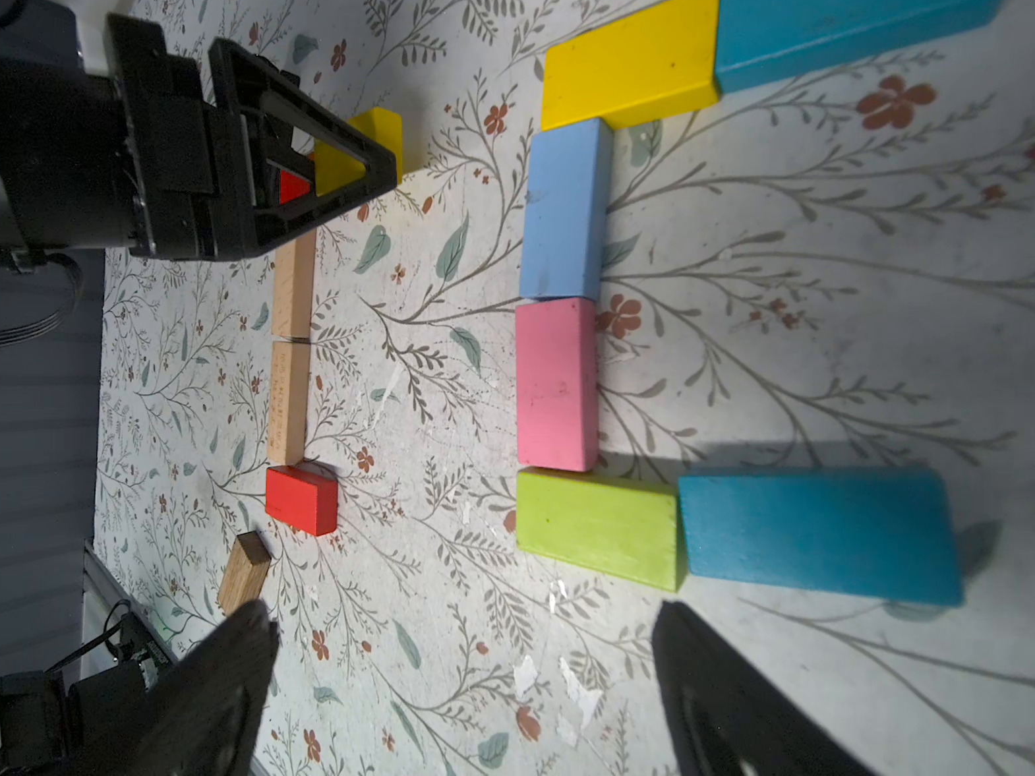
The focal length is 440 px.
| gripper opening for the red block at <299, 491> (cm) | 3.5 |
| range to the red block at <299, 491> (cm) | 27.7 |
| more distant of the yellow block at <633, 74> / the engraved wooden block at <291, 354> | engraved wooden block |
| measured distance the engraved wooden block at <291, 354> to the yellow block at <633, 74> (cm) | 23.4 |
